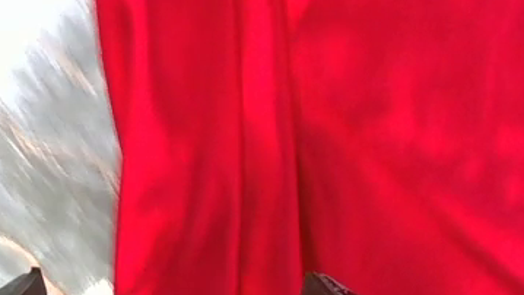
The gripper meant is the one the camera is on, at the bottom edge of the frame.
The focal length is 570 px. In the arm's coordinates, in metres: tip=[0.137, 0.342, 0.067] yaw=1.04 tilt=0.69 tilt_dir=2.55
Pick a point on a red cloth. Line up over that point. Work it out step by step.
Red cloth: at (378, 59)
Going straight down, the gripper lands at: (166, 245)
Offset right in the picture ≈ 0.074 m
Offset up in the picture ≈ 0.062 m
Picture right, in the arm's axes = (cos(yaw), sin(yaw)) = (cos(1.04), sin(1.04)) = (0.506, 0.862)
Picture up, in the arm's axes = (-sin(yaw), cos(yaw)) = (-0.862, 0.506)
Move = offset right · picture right + offset up · picture up = 0.074 · (0.506, 0.862) + 0.062 · (-0.862, 0.506) = (-0.016, 0.095) m
New position = tip + move = (0.137, 0.342) + (-0.016, 0.095) = (0.121, 0.437) m
Distance to move = √((-0.016)² + 0.095²) = 0.096 m
Lined up already (within 0.02 m)? 0.096 ≥ 0.02, so no
